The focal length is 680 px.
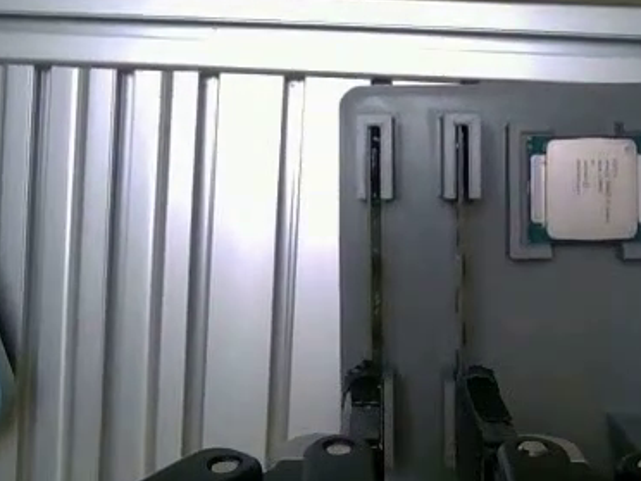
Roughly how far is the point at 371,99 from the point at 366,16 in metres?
0.04

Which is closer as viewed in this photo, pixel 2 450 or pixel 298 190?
pixel 298 190

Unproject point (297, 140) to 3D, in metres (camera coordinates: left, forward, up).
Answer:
(0.010, 0.310, 0.046)

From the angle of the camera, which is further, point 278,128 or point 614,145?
point 278,128

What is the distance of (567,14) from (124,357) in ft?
0.84

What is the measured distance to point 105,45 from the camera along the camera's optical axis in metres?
0.31

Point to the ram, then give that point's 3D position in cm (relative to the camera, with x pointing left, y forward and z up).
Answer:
[460,269], at (-6.1, 29.1, -1.2)

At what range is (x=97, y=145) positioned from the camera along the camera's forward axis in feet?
1.04

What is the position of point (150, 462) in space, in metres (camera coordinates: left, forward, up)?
(0.078, 0.326, -0.102)

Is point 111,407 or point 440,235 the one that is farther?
point 111,407

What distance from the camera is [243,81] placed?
1.013 feet

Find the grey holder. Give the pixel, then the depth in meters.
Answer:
[572, 354], 0.292 meters

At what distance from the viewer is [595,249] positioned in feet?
0.94

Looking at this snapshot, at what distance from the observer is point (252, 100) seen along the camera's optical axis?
309mm

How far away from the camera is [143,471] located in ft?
1.07

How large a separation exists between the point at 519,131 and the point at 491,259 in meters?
0.06

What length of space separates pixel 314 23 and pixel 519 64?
94 mm

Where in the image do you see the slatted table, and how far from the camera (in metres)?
(157,287), 0.321 metres

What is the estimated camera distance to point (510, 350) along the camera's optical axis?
0.965 ft

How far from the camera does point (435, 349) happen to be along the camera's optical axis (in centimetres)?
29.7
